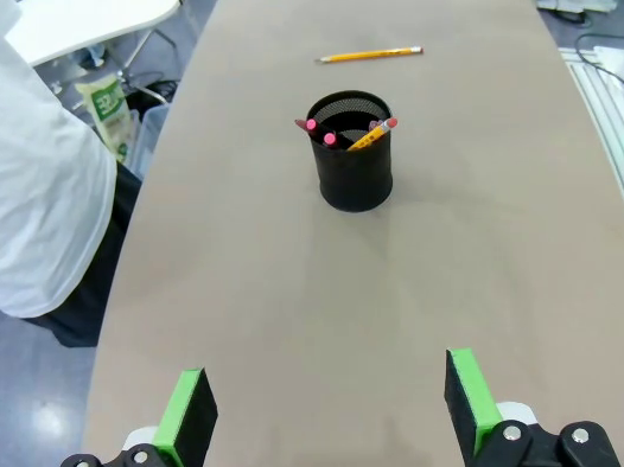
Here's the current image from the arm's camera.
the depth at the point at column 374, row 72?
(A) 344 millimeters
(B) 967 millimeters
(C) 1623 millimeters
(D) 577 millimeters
(D) 577 millimeters
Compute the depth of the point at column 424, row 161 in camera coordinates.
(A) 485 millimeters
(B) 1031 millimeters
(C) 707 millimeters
(A) 485 millimeters
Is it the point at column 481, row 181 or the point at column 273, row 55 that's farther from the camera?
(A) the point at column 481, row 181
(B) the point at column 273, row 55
(B) the point at column 273, row 55
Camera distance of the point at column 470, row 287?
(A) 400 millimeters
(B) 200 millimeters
(A) 400 millimeters
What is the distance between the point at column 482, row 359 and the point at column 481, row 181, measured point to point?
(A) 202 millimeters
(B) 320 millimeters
(A) 202 millimeters
